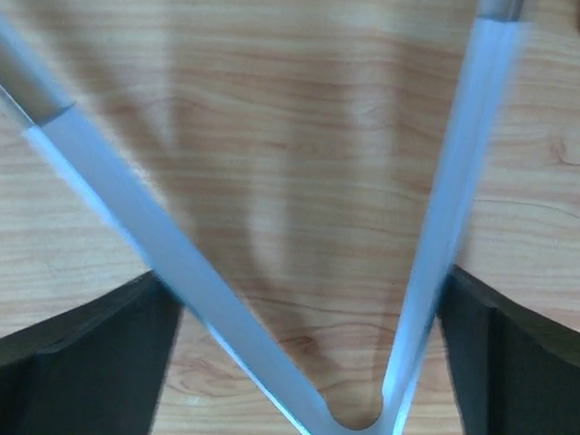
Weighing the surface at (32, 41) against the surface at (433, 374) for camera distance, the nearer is the surface at (32, 41).
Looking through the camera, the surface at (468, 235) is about 0.149 m away.
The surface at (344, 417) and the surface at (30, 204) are 0.126 m apart.
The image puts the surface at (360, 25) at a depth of 0.127 m.
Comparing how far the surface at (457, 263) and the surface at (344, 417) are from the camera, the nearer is the surface at (457, 263).
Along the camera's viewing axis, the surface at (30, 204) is 0.148 m out.
